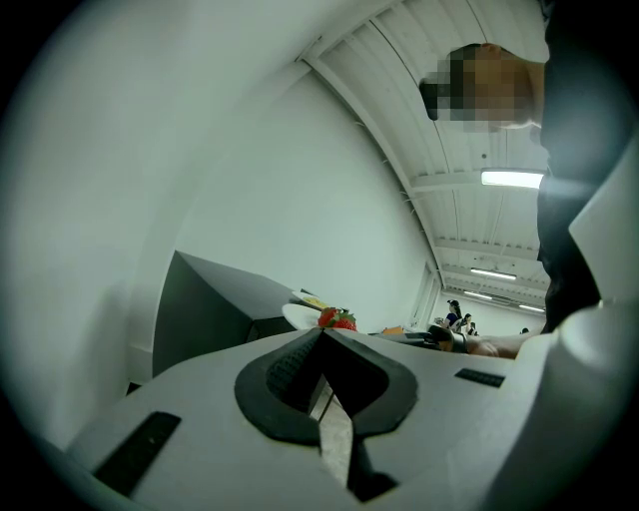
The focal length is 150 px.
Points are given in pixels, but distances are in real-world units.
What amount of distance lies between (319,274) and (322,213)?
0.496m

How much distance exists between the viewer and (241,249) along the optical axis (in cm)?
80.9

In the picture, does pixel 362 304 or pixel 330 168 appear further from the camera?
pixel 362 304

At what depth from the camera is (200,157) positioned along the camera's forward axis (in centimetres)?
58.0

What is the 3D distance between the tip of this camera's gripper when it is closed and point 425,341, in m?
0.179

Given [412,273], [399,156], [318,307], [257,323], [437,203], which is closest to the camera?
[257,323]

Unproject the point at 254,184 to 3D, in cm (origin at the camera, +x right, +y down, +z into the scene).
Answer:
(-39.2, -42.0, 80.3)

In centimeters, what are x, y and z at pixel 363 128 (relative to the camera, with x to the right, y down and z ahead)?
(49.1, -143.2, 137.0)

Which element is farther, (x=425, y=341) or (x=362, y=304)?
(x=362, y=304)

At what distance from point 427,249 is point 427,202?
1347mm

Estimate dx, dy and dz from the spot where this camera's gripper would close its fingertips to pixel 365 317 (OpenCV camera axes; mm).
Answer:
(560, 733, 1648)

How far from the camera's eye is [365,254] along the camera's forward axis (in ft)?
5.169

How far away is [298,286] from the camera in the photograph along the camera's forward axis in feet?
3.587

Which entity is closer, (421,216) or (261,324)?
(261,324)

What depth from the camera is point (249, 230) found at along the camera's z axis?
0.825 m

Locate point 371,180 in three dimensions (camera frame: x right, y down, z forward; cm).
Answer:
(57.0, -83.0, 152.1)

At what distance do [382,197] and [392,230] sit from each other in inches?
19.13

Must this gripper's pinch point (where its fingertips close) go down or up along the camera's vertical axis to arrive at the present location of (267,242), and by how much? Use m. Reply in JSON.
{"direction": "up", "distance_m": 0.134}

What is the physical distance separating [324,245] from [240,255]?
646mm

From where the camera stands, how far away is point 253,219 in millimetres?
833

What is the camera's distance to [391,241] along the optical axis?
1.927m

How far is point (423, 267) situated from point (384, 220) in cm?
205.3

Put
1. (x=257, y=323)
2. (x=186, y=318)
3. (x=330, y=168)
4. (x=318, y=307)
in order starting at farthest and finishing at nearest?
(x=330, y=168) → (x=318, y=307) → (x=186, y=318) → (x=257, y=323)

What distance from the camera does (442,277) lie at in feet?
12.812

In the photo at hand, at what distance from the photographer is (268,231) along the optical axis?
0.902 meters

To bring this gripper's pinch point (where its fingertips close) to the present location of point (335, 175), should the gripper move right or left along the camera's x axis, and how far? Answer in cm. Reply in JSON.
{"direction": "right", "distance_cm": 12.5}

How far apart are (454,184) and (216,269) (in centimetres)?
241.0
